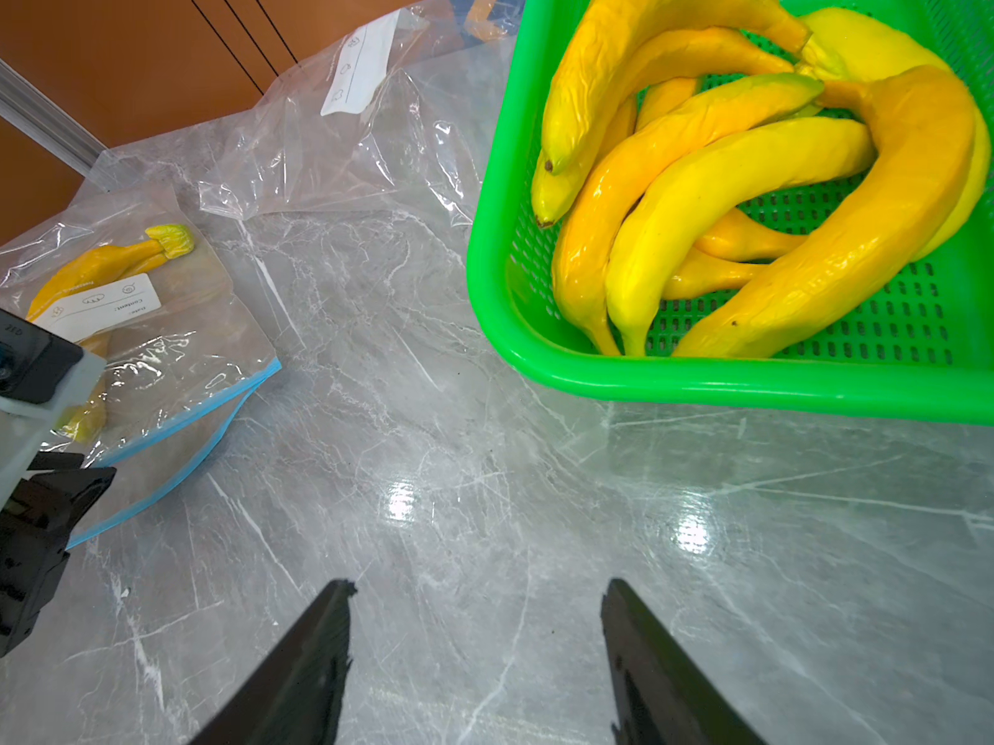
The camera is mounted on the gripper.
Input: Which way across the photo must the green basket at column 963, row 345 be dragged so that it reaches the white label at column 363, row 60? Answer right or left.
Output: left
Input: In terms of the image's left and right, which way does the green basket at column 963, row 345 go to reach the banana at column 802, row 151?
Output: left
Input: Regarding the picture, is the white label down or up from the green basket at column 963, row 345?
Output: up
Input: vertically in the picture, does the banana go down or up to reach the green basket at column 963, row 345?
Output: down
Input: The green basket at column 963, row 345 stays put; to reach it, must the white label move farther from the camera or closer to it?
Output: closer
